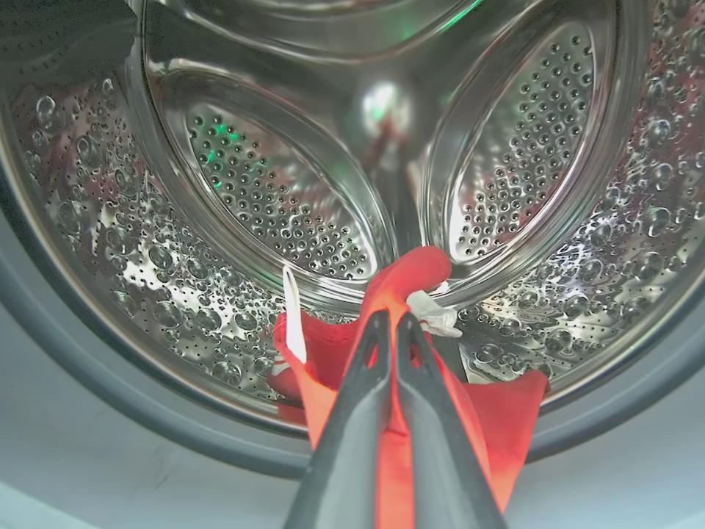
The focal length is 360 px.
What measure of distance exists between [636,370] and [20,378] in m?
0.24

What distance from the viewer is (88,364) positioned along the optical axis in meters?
0.16

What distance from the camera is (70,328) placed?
0.506 feet

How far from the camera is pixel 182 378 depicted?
192 mm

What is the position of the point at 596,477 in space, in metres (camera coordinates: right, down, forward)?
(0.101, 0.089, 0.139)

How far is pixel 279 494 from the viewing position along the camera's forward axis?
0.580ft

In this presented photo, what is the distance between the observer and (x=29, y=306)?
141 millimetres

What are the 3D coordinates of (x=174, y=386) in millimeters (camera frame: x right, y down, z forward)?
(-89, 62, 190)

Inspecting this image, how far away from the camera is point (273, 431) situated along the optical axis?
0.20 metres

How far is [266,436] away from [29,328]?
114 mm

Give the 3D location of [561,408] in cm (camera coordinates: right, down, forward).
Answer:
(10.0, 6.9, 16.4)

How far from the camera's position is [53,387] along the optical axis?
14.1 centimetres

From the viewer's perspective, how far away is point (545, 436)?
0.16 m

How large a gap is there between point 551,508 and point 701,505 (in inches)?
2.14

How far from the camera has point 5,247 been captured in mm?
134
